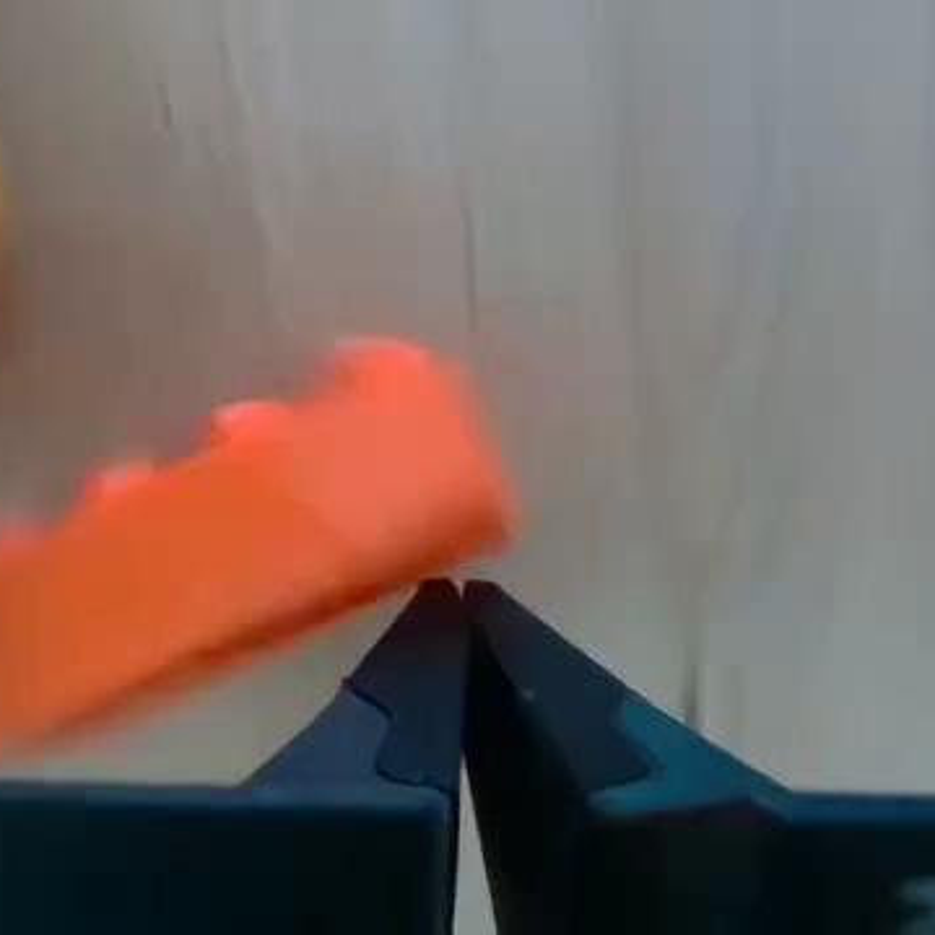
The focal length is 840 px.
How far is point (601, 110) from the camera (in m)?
0.113
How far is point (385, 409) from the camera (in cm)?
10.0
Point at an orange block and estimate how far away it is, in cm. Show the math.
Location: (216, 549)
Edges: (165, 467), (250, 654)
Size in the image = √((250 - 165)² + (654 - 467)²) = 205 px
Physical size ≈ 2.5 cm
Depth = focal length × physical size / size in the image = 840 × 2.5 / 205 = 10.2 cm
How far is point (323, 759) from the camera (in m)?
0.062
